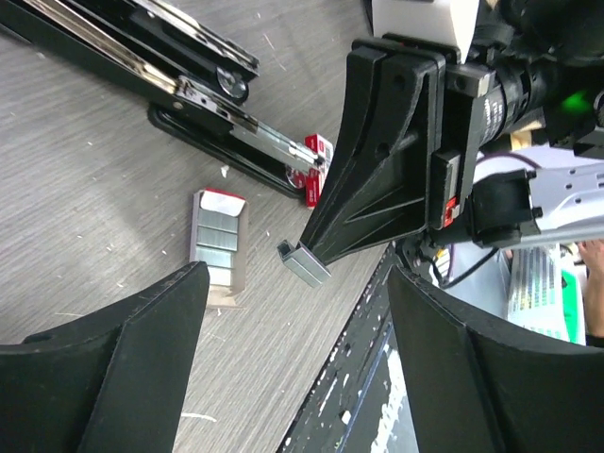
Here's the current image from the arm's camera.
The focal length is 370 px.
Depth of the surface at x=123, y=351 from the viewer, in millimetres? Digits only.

78

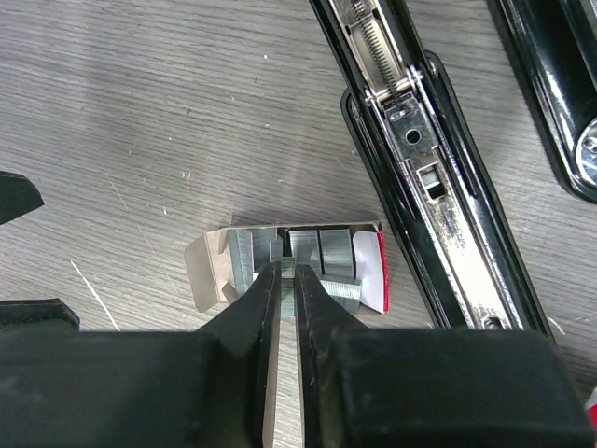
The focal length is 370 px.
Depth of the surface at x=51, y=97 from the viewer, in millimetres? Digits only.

172

